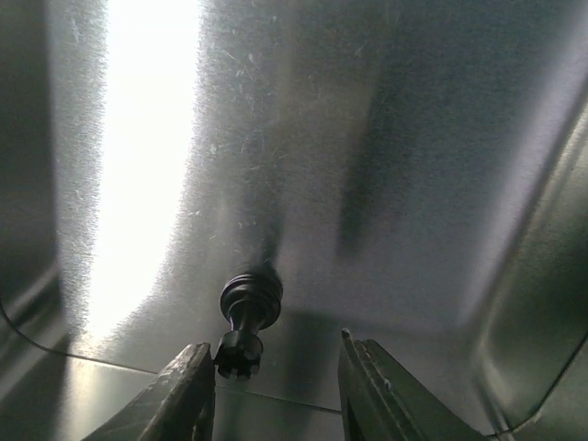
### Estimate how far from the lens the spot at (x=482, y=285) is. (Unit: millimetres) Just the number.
114

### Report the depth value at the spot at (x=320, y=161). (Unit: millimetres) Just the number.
101

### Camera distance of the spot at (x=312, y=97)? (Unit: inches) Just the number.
4

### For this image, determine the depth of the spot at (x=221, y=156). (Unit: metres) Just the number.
0.10

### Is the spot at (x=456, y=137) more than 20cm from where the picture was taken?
nope

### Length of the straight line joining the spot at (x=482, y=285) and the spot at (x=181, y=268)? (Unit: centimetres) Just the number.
9

